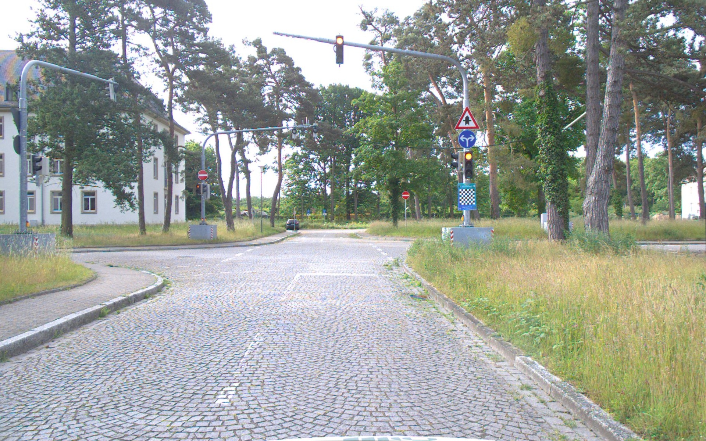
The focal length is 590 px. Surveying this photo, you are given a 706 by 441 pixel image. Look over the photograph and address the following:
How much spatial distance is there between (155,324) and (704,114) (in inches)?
762

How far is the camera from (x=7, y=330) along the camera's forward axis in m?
8.03

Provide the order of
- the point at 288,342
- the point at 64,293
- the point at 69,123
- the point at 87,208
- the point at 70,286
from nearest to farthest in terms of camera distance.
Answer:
the point at 288,342 → the point at 64,293 → the point at 70,286 → the point at 69,123 → the point at 87,208

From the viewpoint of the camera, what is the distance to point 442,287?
1258 centimetres

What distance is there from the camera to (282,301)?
10.8m

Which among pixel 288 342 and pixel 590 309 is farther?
pixel 288 342

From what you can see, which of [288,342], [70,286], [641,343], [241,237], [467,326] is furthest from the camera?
[241,237]

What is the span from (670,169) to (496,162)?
39.2 metres

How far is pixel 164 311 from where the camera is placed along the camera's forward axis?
10276 mm

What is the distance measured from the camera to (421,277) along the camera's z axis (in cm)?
1480

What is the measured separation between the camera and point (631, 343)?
17.9 feet

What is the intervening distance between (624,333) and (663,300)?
1.81ft

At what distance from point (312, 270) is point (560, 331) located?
37.2ft

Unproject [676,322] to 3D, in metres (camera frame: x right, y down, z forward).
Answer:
(3.01, 0.96, 5.63)

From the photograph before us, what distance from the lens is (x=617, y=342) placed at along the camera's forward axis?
18.0ft

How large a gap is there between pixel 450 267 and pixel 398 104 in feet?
129

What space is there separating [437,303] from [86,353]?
646cm

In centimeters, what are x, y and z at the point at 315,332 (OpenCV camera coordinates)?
(-59, 149, 804)

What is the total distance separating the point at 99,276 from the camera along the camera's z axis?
51.5 ft

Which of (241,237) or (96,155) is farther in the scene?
(241,237)

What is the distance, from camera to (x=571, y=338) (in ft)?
20.9

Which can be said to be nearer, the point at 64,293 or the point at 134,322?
the point at 134,322

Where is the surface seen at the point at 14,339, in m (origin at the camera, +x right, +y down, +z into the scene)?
(-4.37, 1.49, 7.55)
